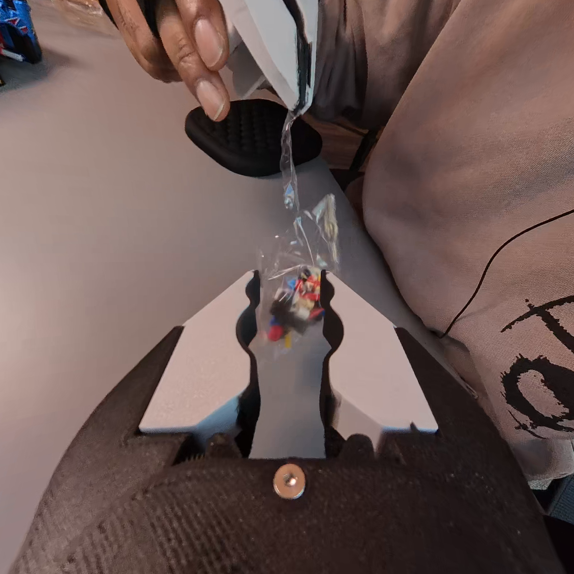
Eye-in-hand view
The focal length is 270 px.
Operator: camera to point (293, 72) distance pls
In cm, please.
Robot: 11.3 centimeters
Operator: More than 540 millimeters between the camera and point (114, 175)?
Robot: no
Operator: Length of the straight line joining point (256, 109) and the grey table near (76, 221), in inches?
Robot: 11.1 inches
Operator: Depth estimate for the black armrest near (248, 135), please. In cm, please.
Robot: 33.3 centimeters
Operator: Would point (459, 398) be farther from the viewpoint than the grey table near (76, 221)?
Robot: no
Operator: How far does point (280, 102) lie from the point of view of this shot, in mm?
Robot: 466 millimeters
